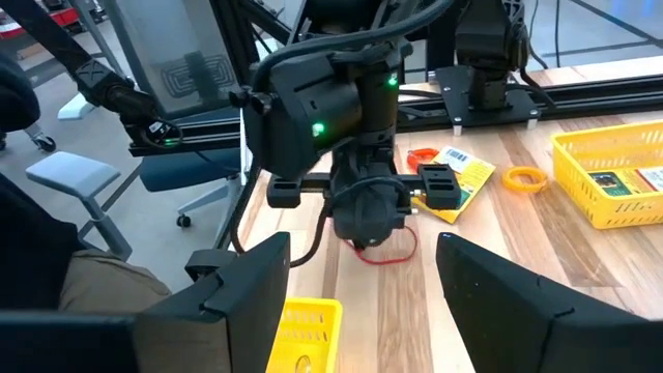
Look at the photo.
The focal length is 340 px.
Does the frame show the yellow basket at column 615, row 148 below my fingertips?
No
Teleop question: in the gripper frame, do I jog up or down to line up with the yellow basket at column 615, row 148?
Down
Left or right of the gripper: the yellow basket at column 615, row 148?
Right
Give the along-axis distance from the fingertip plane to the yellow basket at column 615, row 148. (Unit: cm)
Roughly 28.6 cm
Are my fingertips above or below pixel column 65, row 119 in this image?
Below
